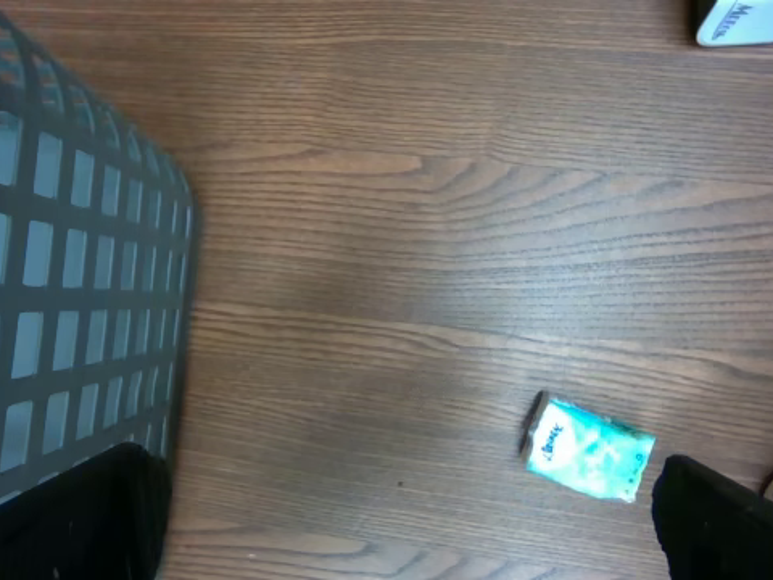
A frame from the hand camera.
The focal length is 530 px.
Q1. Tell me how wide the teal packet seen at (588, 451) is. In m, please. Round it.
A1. 0.05 m.

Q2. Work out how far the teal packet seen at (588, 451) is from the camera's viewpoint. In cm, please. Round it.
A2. 34 cm.

